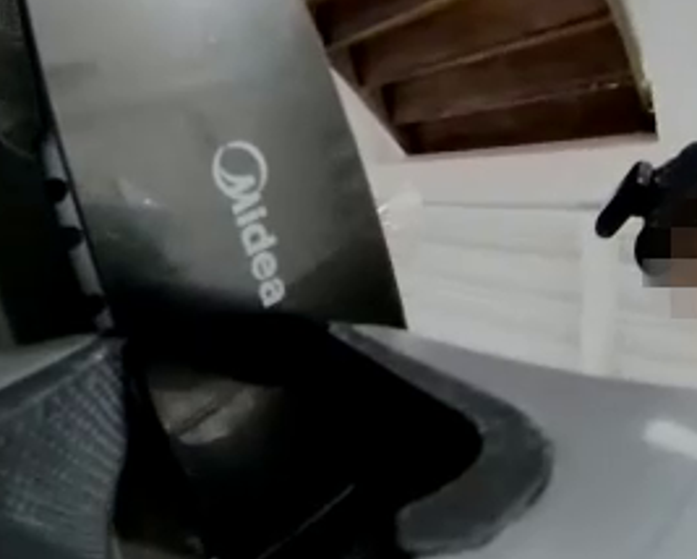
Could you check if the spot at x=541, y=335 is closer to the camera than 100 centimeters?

No.

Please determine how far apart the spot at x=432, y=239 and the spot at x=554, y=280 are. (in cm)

Roughly 73.8 centimeters.

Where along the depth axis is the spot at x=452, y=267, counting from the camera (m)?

Roughly 2.522 meters.

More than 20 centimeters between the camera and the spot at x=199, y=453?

No.

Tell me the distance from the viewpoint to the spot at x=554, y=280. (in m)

Roughly 2.113 meters.

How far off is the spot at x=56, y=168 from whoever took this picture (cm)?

Roughly 7.2 centimeters.

